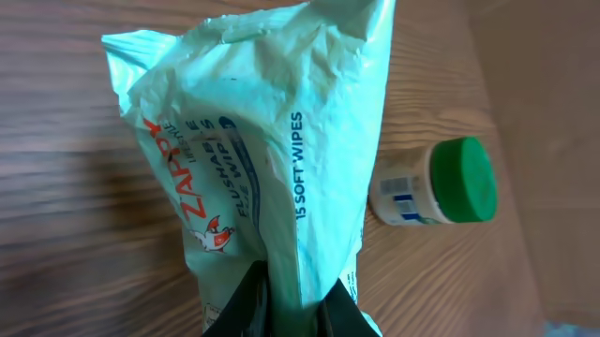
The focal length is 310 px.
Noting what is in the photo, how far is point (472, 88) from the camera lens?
542 mm

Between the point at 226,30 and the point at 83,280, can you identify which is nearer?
the point at 226,30

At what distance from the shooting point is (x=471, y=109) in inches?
20.17

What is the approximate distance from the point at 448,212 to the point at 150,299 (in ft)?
0.67

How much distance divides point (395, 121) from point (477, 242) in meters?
0.23

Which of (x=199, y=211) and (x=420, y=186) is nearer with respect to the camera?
(x=199, y=211)

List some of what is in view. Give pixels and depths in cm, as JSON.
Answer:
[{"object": "crumpled pale green wipes pack", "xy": [263, 159], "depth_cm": 7.0}, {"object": "pale green soft-plastic wipes pack", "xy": [254, 140], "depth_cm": 7.1}]

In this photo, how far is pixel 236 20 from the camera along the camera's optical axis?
8.1 centimetres

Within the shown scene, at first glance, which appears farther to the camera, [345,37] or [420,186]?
[420,186]

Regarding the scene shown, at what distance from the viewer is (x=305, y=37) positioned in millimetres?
70

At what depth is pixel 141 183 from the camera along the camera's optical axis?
0.505 feet

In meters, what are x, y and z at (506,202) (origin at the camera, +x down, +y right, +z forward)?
(0.065, 0.383, 0.551)

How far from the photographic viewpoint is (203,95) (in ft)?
0.24

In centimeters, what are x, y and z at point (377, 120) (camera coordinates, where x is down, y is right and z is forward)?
(-1.2, 2.0, 7.7)

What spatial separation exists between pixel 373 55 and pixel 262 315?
66 mm

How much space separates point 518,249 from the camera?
1.788 ft

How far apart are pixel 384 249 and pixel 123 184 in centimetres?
22.2

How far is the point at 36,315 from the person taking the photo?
0.12 meters
